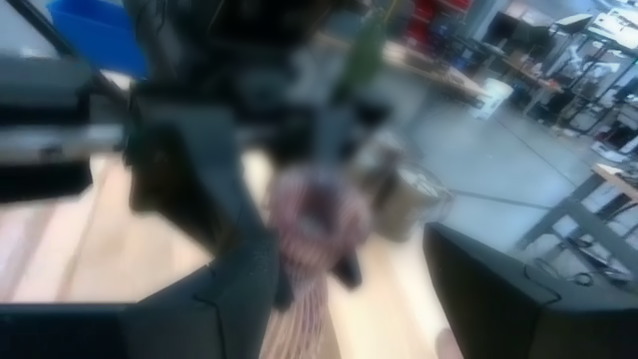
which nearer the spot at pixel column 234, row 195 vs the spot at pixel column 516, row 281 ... the spot at pixel column 516, row 281
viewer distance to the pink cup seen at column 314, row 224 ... 12 cm
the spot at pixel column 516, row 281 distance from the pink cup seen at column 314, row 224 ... 7 cm
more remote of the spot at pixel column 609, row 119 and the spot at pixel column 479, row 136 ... the spot at pixel column 609, row 119
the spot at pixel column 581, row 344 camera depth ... 5 cm
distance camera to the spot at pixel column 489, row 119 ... 533 cm
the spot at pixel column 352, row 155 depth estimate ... 22 cm
